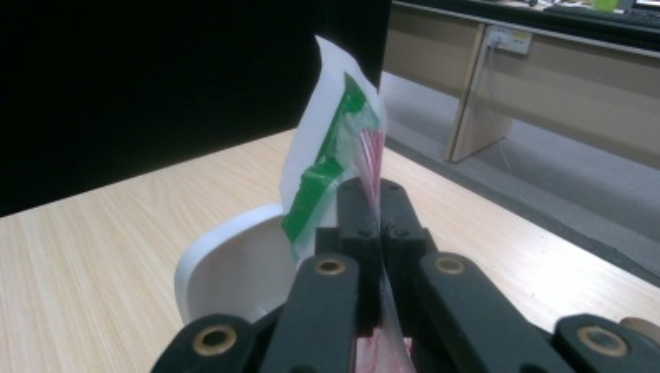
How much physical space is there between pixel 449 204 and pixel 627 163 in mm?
2352

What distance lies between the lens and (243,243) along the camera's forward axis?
166 millimetres

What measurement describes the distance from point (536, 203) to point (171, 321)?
185.5 cm

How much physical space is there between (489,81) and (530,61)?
200mm

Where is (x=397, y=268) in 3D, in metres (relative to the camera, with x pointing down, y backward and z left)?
(0.018, -0.079, -0.015)

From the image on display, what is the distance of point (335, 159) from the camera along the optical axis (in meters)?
0.12

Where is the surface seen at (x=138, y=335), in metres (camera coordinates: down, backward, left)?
(0.127, -0.311, 0.163)

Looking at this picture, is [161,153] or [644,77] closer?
[161,153]

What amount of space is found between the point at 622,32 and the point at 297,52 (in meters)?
1.13

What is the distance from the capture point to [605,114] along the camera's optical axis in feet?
4.74

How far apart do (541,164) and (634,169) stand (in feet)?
1.84

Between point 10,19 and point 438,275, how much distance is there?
2.534 ft

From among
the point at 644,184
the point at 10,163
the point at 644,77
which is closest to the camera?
the point at 10,163

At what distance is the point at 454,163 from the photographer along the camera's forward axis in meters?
2.04

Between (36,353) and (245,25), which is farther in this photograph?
(245,25)

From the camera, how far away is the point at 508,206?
5.681 feet

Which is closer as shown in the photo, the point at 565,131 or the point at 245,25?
the point at 245,25

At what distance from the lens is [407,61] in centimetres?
197.0

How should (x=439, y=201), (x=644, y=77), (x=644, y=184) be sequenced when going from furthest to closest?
(x=644, y=184) > (x=644, y=77) > (x=439, y=201)

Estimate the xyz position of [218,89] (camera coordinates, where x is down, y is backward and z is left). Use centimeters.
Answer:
(-23.6, -88.3, 27.0)

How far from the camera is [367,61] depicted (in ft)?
4.60

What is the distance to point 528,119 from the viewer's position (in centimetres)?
166.0

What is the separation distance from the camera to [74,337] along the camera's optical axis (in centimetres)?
30.7
